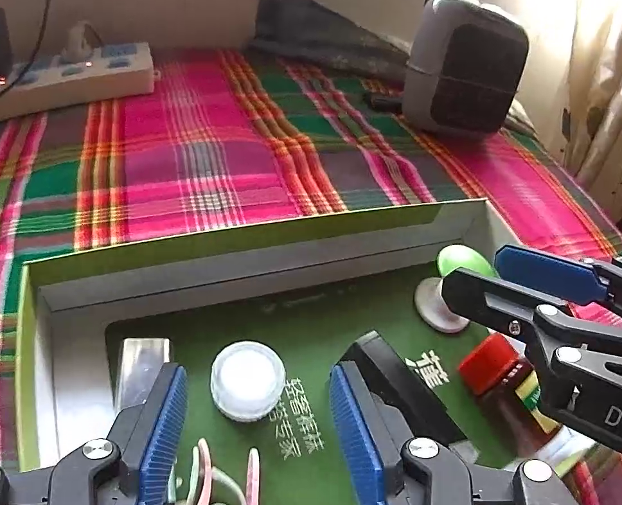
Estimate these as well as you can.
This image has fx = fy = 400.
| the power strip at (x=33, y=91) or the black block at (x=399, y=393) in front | The black block. |
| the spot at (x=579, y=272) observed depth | 15 cm. |
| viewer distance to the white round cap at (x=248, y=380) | 14 cm. |
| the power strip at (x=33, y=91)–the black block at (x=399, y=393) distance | 34 cm. |
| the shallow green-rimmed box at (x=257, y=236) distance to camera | 17 cm. |
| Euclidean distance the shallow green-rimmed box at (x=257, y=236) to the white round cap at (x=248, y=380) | 6 cm. |
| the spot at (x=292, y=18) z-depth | 38 cm. |
